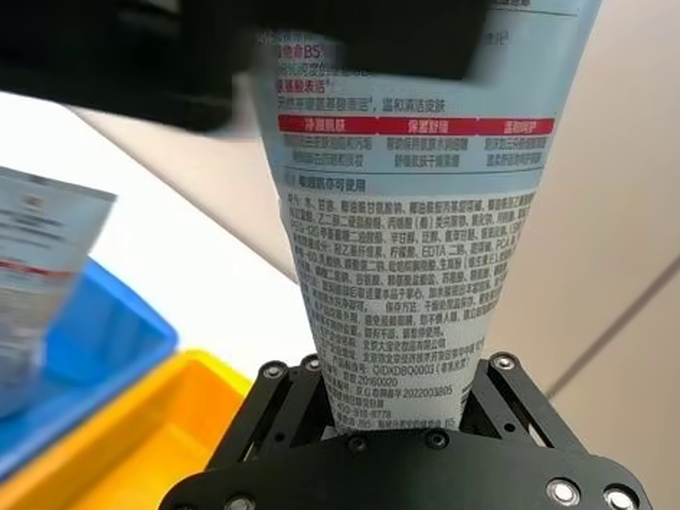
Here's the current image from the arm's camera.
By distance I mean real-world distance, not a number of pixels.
the point at (637, 156) ↔ the point at (255, 319) distance: 12.8 inches
the point at (255, 319) depth (from camera): 19.4 inches
extra camera distance the point at (451, 450) compared to the point at (277, 127): 1.1 inches
straight-line distance the point at (323, 196) to the point at (378, 202): 0.4 inches
camera range gap the point at (378, 202) over the point at (368, 3): 1.0 inches
distance from the point at (451, 450) to the point at (368, 3): 3.5 inches
camera-to-point at (637, 156) distance: 15.1 inches
